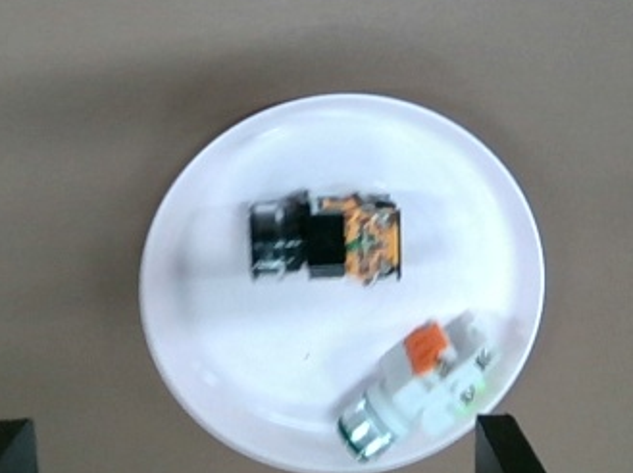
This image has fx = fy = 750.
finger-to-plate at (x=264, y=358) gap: 20.2 cm
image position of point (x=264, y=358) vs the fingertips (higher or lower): higher
